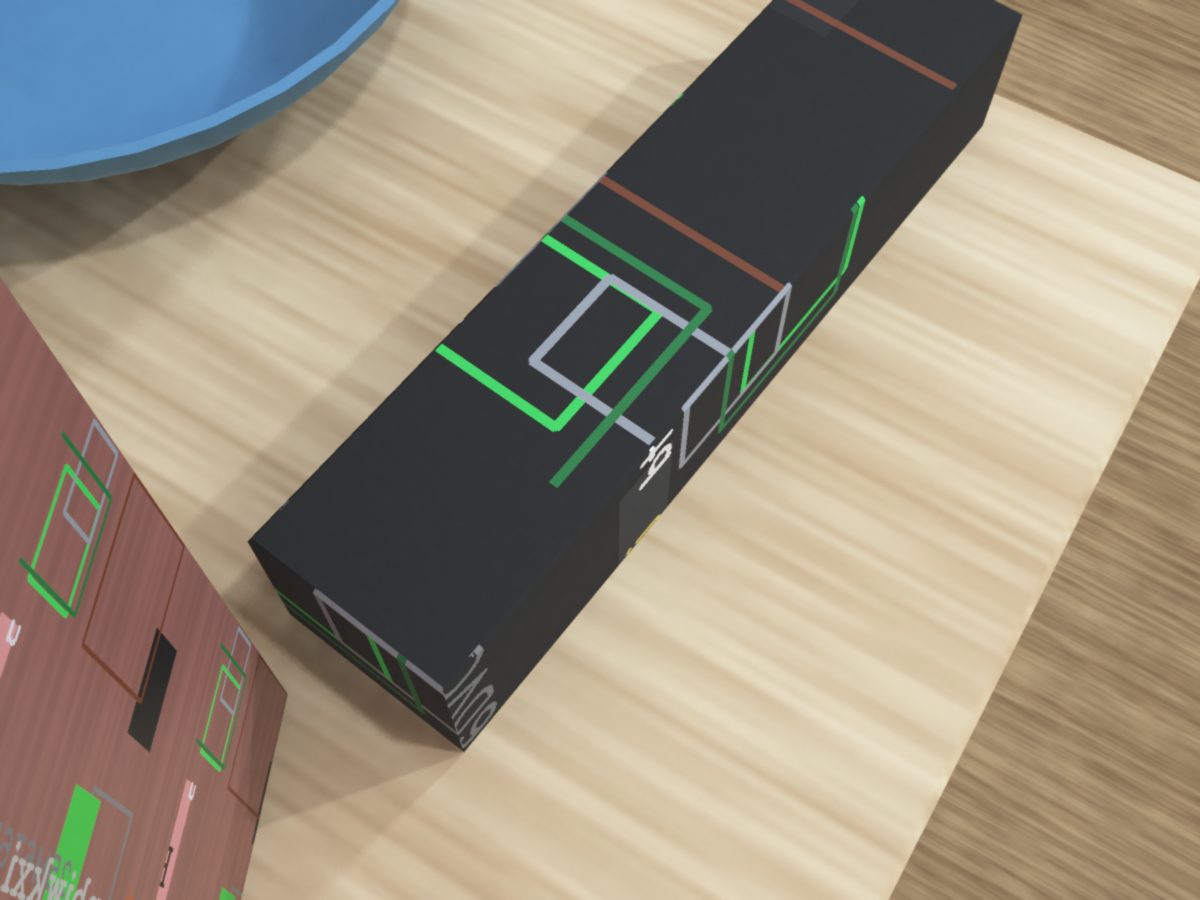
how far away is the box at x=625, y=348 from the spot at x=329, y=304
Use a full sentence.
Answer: The straight-line distance between the spot at x=329, y=304 and the box at x=625, y=348 is 0.084 m.
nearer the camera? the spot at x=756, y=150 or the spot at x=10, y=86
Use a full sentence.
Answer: Between the spot at x=756, y=150 and the spot at x=10, y=86, the lens is nearest to the spot at x=756, y=150.
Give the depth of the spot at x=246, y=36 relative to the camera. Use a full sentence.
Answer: Judging by eye, the spot at x=246, y=36 is 0.340 m from the camera.
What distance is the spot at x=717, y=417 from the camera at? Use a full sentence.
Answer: The estimated depth of the spot at x=717, y=417 from the camera is 0.275 m.
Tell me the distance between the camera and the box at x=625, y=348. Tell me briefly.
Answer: The box at x=625, y=348 sits 0.258 m from the camera.
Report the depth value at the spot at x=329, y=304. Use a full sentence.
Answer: From the viewpoint of this photo, the spot at x=329, y=304 is 0.308 m away.
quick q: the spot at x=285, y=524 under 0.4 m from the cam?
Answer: Yes
